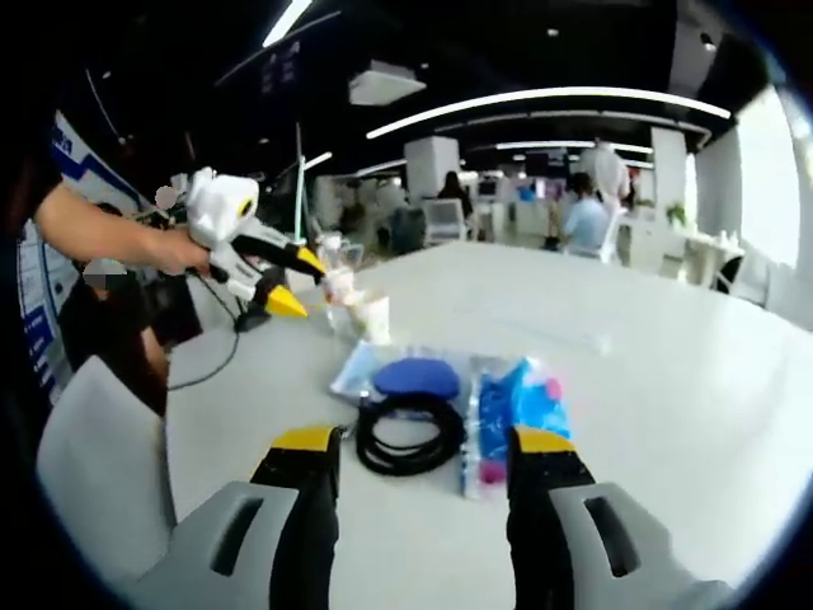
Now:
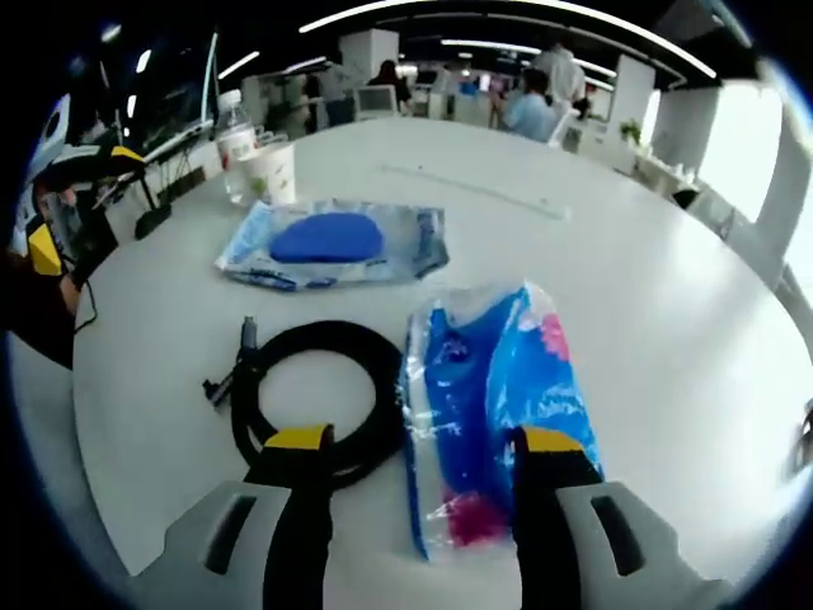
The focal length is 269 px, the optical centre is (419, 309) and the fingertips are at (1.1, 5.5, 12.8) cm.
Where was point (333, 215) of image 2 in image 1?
[421, 360]
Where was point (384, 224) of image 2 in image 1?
[459, 368]
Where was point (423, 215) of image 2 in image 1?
[490, 360]
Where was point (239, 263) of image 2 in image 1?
[350, 390]
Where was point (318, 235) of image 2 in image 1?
[411, 376]
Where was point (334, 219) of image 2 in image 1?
[423, 363]
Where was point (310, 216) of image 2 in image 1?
[404, 359]
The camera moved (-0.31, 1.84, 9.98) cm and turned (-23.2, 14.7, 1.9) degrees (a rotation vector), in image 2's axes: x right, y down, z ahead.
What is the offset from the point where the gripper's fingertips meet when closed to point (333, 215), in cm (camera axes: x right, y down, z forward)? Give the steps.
In image 1: (421, 360)
Lens distortion: too large to triangulate
Depth by eye ≈ 24.9 cm
Right of the camera ≈ -8.6 cm
Down from the camera ≈ -9.4 cm
Offset = (right, down, depth) - fingertips = (-8.6, -9.4, 24.9) - (1.1, 5.5, 12.8) = (-9.7, -14.9, 12.1) cm
Would closing now pinch that exact spot? no
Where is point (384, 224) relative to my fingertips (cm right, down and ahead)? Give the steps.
In image 1: (459, 368)
Lens distortion: too large to triangulate
Depth by eye ≈ 24.2 cm
Right of the camera ≈ -3.3 cm
Down from the camera ≈ -8.0 cm
Offset = (right, down, depth) - fingertips = (-3.3, -8.0, 24.2) - (1.1, 5.5, 12.8) = (-4.4, -13.5, 11.4) cm
Would closing now pinch that exact spot? no
